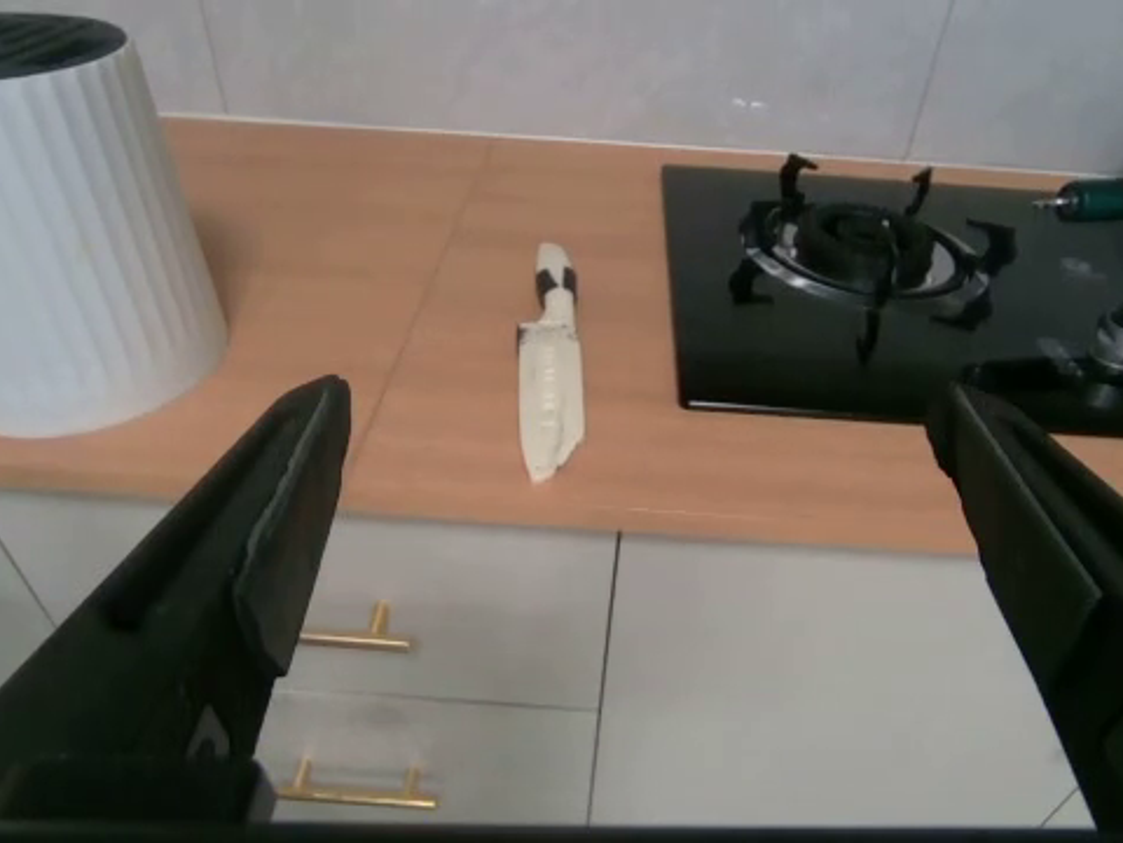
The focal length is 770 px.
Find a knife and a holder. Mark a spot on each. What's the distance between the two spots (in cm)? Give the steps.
Knife: pixel (548, 385), depth ≈ 49.3 cm
Holder: pixel (17, 223), depth ≈ 36.9 cm
Gap in the image plane ≈ 26.1 cm
Depth gap = 49.3 - 36.9 = 12.4 cm
Total distance = sqrt(gap in the image plane^2 + depth gap^2) = sqrt(26.1^2 + 12.4^2) = 28.9 cm
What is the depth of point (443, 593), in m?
0.509
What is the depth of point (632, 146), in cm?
89.4
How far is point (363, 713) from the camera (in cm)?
63.1
